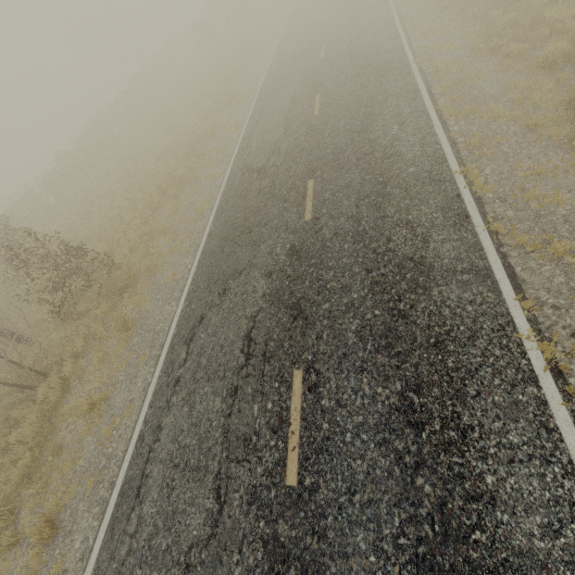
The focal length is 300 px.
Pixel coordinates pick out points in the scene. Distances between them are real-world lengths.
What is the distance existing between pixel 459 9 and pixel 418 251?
42.0ft

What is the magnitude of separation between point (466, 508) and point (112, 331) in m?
9.24

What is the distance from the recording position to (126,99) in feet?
77.6

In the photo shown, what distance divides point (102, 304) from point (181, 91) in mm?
21986

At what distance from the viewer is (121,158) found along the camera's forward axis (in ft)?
59.7

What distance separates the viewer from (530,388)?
406cm

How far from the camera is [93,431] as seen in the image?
22.9 feet

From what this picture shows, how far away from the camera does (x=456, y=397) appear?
430cm

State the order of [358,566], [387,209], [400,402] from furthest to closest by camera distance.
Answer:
[387,209], [400,402], [358,566]

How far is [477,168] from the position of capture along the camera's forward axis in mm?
6873

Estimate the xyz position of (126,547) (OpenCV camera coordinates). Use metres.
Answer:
(-2.67, 4.31, 4.98)

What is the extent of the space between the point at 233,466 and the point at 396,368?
3136 millimetres

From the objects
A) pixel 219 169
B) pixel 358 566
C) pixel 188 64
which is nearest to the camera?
pixel 358 566

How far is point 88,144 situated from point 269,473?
2450cm

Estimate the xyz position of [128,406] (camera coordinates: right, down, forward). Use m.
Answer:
(-3.65, 2.71, 6.85)

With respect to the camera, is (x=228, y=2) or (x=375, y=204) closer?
(x=375, y=204)

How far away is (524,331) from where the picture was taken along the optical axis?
4.49 meters

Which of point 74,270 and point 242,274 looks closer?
point 242,274

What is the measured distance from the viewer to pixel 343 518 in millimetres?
3995

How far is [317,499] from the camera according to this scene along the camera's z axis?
4.22 metres

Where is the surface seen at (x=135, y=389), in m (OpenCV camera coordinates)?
(-3.65, 2.44, 7.18)

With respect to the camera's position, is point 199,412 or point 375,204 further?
point 375,204
